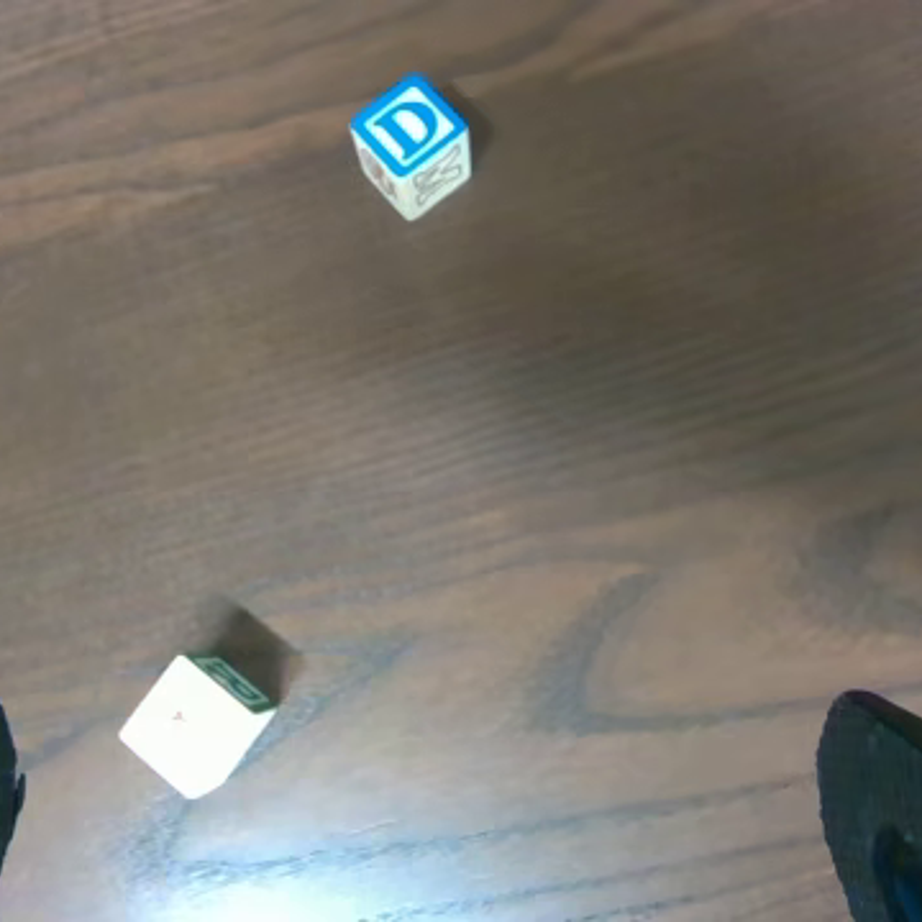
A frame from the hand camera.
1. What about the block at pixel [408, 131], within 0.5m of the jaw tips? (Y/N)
Y
